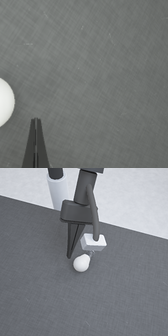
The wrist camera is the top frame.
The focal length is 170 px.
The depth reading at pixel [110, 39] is 24.6 cm.
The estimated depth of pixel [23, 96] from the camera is 17.4 cm.
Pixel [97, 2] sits 22.5 cm from the camera.
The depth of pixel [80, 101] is 22.4 cm.
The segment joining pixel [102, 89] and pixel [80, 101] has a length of 4.1 cm.
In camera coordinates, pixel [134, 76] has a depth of 28.6 cm.
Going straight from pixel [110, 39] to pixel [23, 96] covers 14.6 cm.
